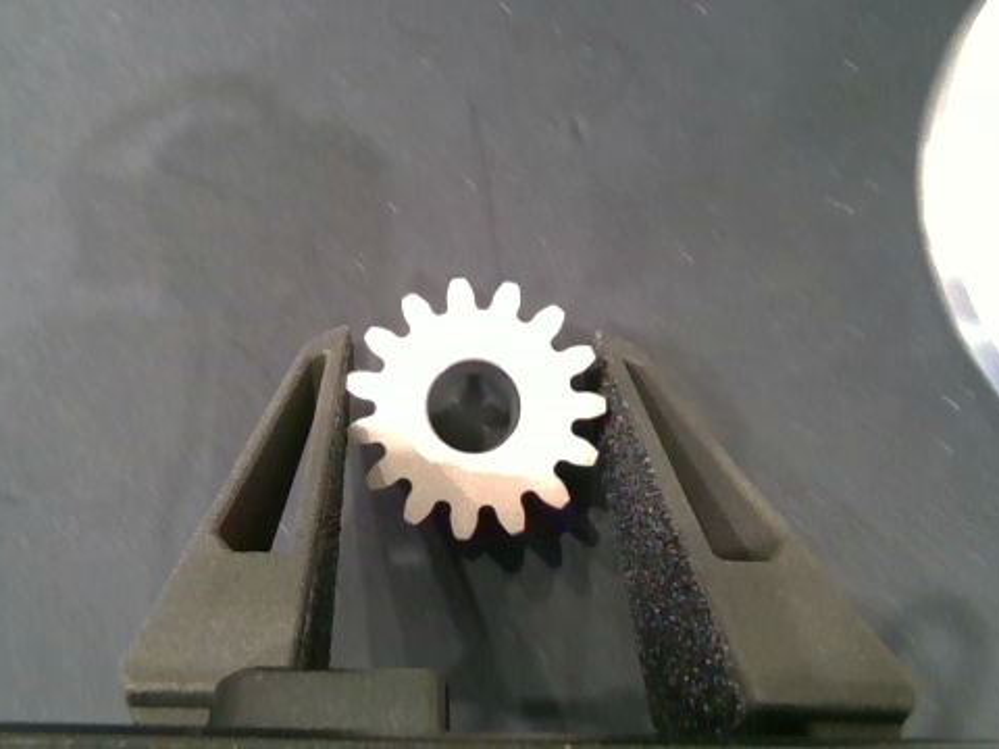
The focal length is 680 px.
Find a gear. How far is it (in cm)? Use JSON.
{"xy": [479, 404], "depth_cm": 13.2}
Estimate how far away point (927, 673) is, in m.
0.126
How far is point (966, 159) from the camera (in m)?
0.129
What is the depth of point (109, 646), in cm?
13.5
